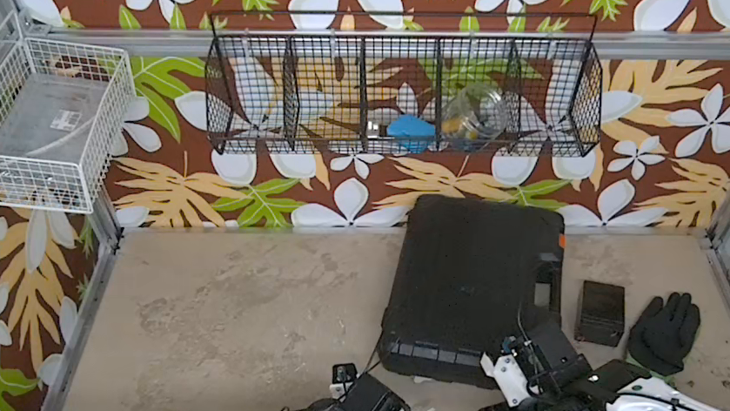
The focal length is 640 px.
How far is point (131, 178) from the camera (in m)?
1.174
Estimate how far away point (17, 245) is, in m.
0.967
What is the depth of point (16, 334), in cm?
95.8
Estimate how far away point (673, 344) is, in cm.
105.0
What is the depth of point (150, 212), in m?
1.238
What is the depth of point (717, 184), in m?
1.187
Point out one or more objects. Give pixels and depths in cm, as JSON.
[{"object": "black work glove", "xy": [659, 340], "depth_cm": 105.7}, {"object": "blue object in basket", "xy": [412, 134], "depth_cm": 94.9}, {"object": "small black box", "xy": [601, 320], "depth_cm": 104.6}, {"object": "white wire basket", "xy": [43, 124], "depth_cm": 87.3}, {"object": "black plastic tool case", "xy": [473, 278], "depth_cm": 106.6}]
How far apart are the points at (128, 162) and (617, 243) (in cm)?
91.9
